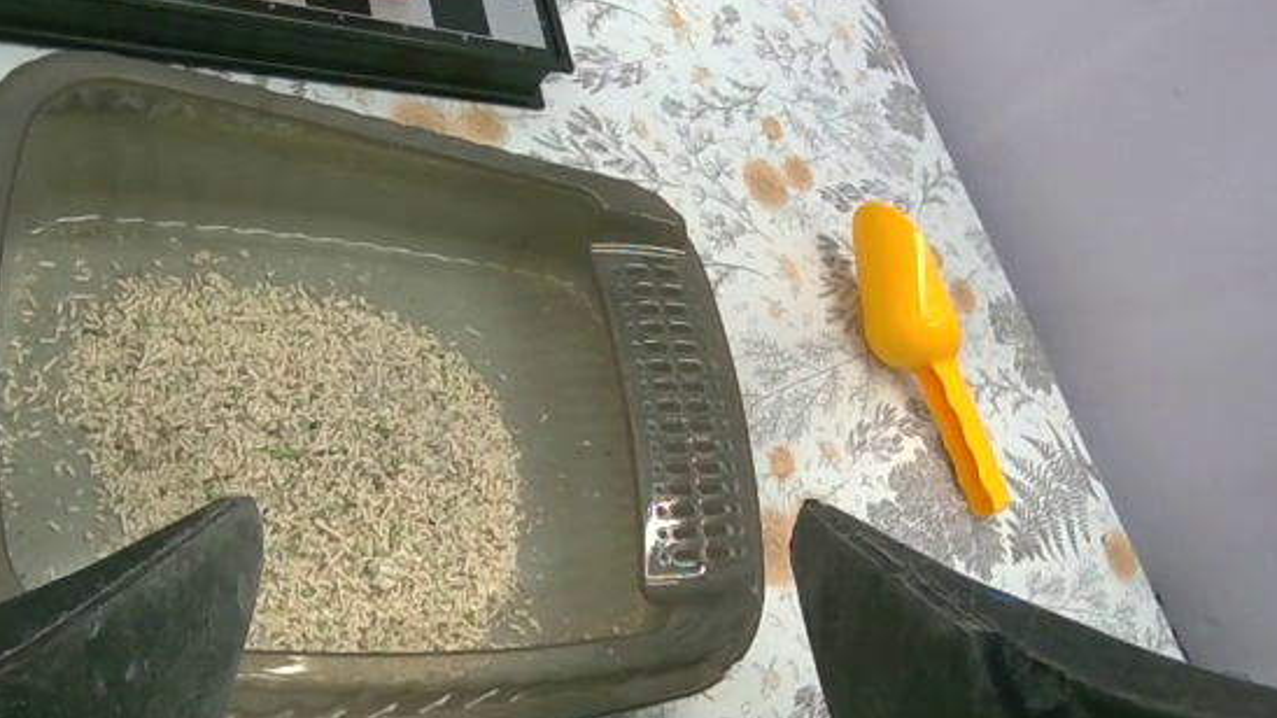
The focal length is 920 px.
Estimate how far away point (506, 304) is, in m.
0.498
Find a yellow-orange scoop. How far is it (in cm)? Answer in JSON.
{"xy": [914, 334], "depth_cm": 60.4}
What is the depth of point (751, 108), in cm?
67.0
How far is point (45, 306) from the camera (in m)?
0.382
